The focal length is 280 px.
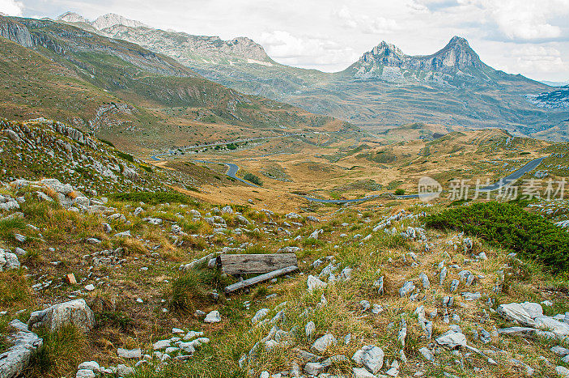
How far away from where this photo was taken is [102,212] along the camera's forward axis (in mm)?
12656

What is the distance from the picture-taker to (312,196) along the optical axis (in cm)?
7141

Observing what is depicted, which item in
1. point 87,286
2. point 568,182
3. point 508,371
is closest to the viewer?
point 508,371

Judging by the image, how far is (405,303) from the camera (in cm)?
682

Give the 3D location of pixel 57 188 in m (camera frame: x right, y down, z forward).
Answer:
(-11.39, -0.03, 13.53)

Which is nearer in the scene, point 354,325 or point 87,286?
point 354,325

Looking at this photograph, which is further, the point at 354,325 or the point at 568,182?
the point at 568,182

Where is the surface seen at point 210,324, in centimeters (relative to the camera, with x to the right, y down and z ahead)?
(-201, 362, 741)

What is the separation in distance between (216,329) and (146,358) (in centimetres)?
180

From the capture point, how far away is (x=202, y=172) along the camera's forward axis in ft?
187

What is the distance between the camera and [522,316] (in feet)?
20.9

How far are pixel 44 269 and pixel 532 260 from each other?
14.9 m

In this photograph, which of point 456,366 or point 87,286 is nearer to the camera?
point 456,366

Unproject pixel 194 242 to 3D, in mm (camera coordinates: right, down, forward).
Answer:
(-4002, 2370, 12217)

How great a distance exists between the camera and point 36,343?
5144 millimetres

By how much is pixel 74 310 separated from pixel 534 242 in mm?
13778

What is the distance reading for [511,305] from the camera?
6740 mm

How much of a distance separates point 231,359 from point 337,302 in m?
2.73

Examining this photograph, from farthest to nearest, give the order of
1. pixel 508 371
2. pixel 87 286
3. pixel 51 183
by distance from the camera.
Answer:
1. pixel 51 183
2. pixel 87 286
3. pixel 508 371

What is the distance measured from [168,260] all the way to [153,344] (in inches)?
173

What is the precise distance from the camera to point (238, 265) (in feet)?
31.6

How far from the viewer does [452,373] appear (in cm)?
493

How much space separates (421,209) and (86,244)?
1728 centimetres
